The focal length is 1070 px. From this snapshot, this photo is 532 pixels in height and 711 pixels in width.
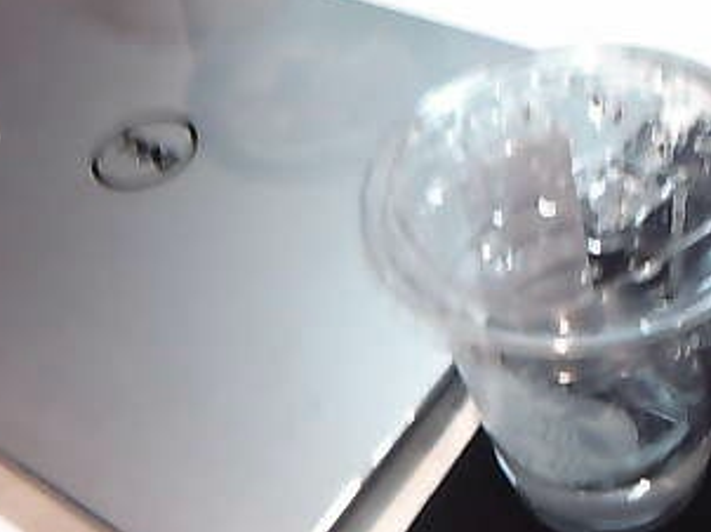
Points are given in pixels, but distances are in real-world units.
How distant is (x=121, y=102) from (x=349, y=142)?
104 mm

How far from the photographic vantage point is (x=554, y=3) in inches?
18.01

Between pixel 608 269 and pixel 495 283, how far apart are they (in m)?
0.02

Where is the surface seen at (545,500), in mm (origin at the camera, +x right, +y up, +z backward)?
(49, -61, -278)

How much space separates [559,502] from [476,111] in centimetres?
10.3

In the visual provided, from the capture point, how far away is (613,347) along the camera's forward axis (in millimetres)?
201

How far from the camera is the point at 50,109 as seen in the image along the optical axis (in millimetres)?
450

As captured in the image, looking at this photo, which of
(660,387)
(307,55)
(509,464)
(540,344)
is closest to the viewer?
(540,344)

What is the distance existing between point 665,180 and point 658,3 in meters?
0.25

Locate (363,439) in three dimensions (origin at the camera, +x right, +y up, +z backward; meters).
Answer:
(0.003, -0.049, -0.307)

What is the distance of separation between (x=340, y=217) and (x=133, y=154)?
9.5 cm

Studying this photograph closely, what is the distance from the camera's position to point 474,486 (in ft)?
1.00

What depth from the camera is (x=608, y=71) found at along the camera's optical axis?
24.3 cm

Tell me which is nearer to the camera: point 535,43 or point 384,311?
point 384,311

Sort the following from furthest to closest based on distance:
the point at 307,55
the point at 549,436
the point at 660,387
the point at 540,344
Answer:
the point at 307,55 → the point at 549,436 → the point at 660,387 → the point at 540,344

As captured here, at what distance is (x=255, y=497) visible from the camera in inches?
11.93

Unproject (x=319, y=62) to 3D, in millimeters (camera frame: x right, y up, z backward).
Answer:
(-15, 82, -432)

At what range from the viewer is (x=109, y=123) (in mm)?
434

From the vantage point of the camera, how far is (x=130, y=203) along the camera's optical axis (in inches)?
15.71

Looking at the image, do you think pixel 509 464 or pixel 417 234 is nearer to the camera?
pixel 417 234

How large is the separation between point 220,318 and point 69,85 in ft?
0.52

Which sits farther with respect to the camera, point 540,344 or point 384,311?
point 384,311

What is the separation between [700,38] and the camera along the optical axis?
419 mm
